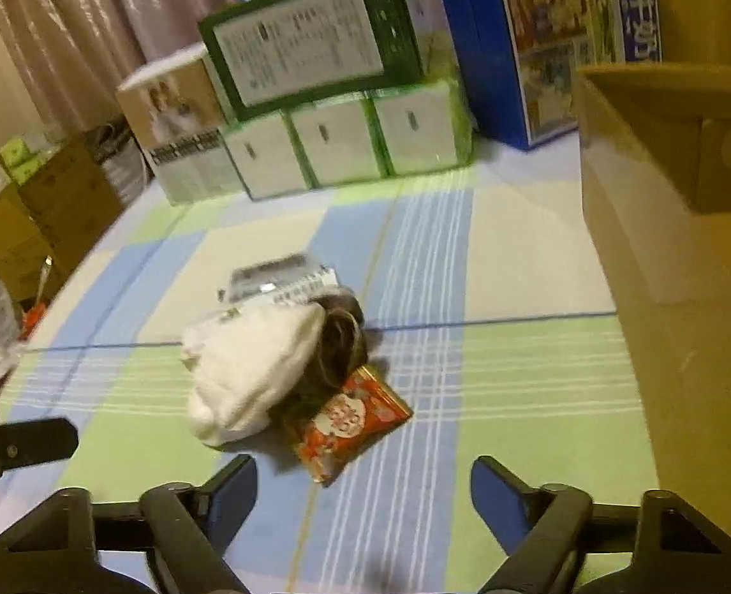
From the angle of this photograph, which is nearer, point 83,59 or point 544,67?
point 544,67

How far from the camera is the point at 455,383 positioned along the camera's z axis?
0.281 metres

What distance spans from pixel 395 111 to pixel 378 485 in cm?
34.9

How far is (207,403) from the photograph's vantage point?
26.8cm

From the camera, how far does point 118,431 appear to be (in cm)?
32.5

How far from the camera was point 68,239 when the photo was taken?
1122 mm

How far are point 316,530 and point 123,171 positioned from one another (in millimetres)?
1512

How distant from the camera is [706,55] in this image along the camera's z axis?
505mm

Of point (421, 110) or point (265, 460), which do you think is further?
point (421, 110)

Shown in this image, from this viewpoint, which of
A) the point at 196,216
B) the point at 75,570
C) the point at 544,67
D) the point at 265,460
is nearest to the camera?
the point at 75,570

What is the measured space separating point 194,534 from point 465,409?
0.215m

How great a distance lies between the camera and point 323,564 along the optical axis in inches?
8.38

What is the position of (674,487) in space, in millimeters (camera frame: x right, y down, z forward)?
(138, 80, 167)

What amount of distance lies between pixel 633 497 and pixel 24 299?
1.389 metres

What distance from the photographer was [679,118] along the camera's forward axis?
284mm

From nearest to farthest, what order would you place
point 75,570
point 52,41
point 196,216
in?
point 75,570 < point 196,216 < point 52,41

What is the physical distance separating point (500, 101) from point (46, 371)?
1.808ft

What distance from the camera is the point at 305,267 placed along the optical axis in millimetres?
376

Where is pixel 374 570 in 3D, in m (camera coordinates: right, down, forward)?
(0.005, 0.131, 0.204)

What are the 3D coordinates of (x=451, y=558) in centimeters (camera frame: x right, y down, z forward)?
(4.1, 12.2, 19.9)

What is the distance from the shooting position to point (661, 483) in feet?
0.616

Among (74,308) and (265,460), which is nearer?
(265,460)

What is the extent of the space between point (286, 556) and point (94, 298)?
41.4 centimetres
